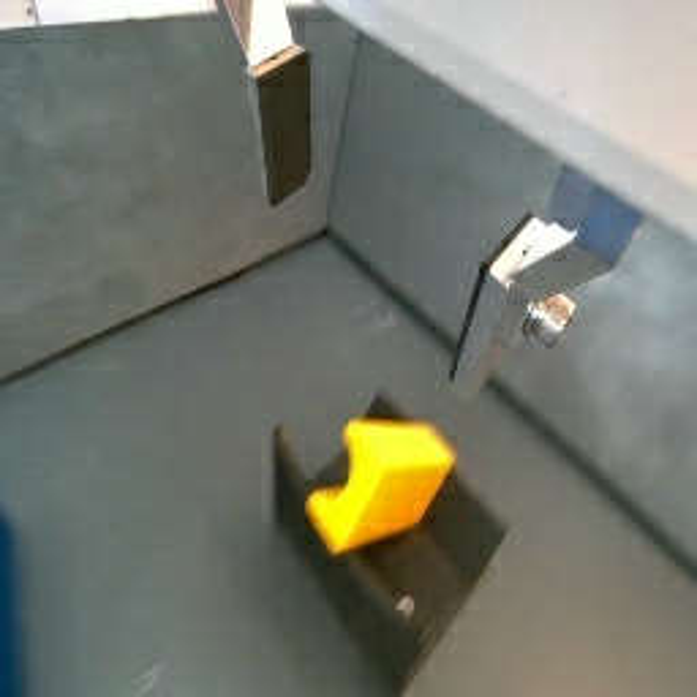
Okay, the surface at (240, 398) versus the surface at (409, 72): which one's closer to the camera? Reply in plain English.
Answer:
Of the surface at (240, 398) and the surface at (409, 72), the one in front from the camera's view is the surface at (240, 398).
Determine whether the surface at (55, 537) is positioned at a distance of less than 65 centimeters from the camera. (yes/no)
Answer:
Yes.
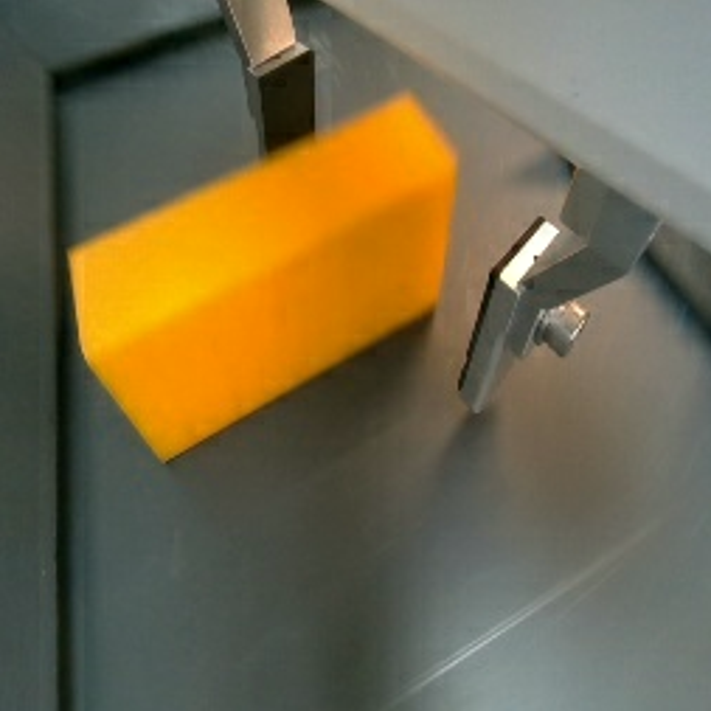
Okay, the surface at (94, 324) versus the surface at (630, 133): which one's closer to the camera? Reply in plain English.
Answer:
Of the surface at (94, 324) and the surface at (630, 133), the one in front from the camera's view is the surface at (630, 133).
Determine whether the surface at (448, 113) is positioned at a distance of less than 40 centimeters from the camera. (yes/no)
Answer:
Yes.
